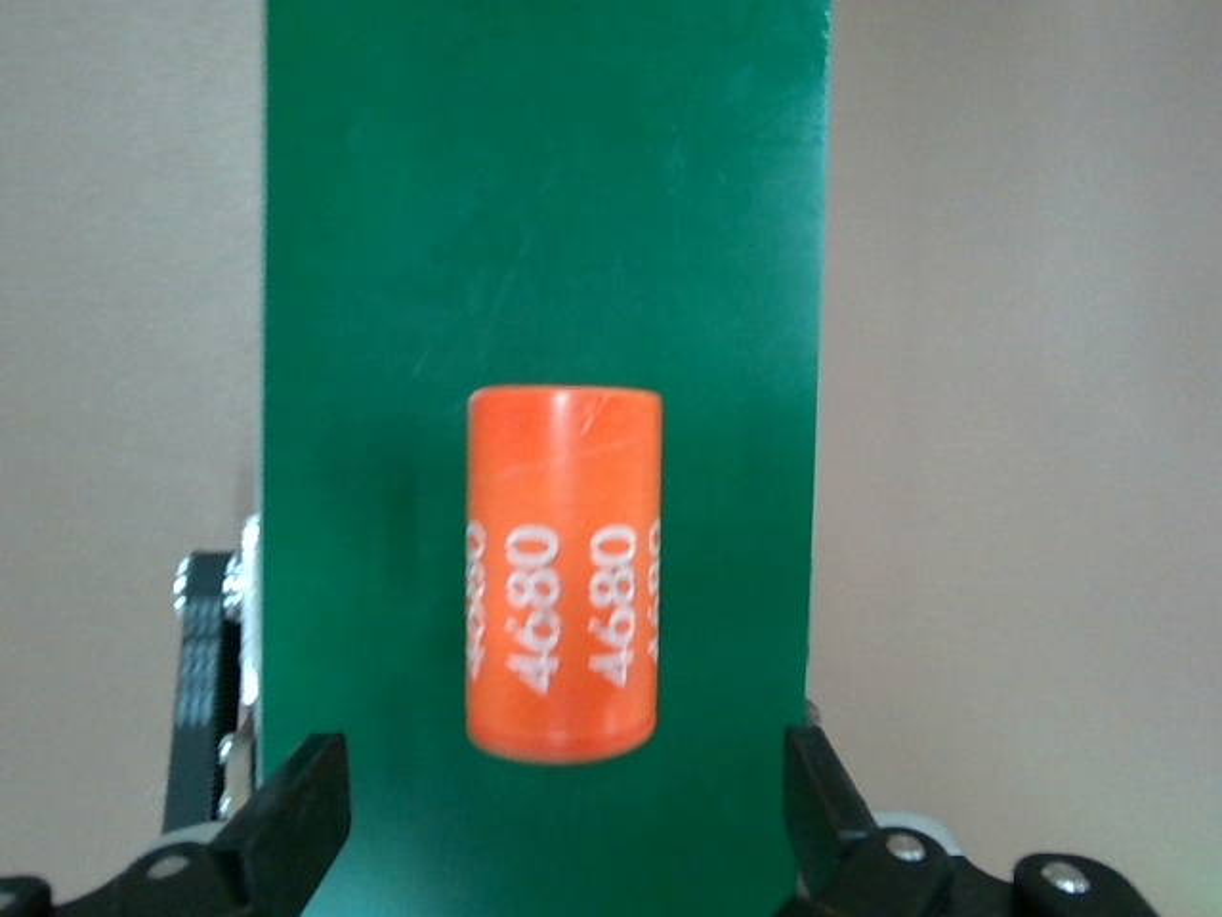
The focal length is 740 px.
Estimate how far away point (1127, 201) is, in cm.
32.3
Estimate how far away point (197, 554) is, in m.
0.213
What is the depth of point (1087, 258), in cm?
31.9
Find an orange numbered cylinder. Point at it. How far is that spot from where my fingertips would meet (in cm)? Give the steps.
Where the fingertips would meet: at (570, 746), depth ≈ 16.4 cm
Orange numbered cylinder: at (562, 457), depth ≈ 15.2 cm
Ahead = object depth - fingertip depth = 15.2 - 16.4 = -1.2 cm
Right of the fingertips ≈ -0.1 cm
Down from the fingertips ≈ -6.4 cm
Straight-line distance = √(ahead² + right² + down²) = √((-1.2)² + (-0.1)² + (-6.4)²) = 6.5 cm
